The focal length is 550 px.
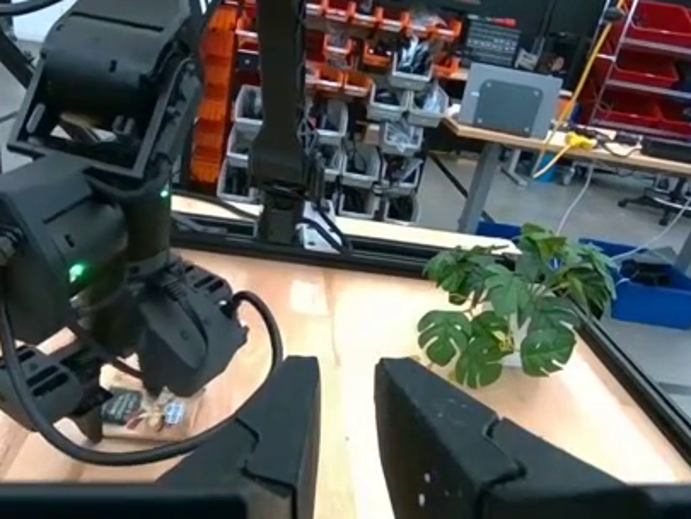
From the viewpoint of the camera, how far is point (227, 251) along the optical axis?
2.234 feet

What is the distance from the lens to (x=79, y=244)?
236 mm

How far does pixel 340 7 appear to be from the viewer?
2086 mm

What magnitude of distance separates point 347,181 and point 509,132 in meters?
0.665

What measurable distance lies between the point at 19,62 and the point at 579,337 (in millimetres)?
700

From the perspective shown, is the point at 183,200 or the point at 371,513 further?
the point at 183,200

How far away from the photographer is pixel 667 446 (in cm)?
50.9

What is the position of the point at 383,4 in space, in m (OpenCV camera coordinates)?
(0.132, -0.939, 2.068)

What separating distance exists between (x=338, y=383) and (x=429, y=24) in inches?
74.03

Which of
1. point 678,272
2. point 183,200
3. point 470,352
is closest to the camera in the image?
point 470,352

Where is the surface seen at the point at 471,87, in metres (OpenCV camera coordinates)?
(0.485, -0.669, 2.222)

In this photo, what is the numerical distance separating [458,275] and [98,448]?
14.44 inches

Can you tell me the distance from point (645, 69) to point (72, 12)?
4.344 m

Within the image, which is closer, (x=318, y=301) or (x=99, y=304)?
(x=99, y=304)

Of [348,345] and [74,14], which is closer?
[74,14]

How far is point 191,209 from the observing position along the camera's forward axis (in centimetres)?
75.7

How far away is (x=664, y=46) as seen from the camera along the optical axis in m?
3.775

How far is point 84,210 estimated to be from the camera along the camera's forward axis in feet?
0.804

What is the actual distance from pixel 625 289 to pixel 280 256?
2.347m

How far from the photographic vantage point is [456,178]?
3.751m

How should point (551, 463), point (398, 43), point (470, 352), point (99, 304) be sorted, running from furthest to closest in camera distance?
point (398, 43) → point (470, 352) → point (99, 304) → point (551, 463)

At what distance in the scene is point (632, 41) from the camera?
3.779m

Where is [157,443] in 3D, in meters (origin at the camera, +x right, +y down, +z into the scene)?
(-0.137, 0.133, 0.386)
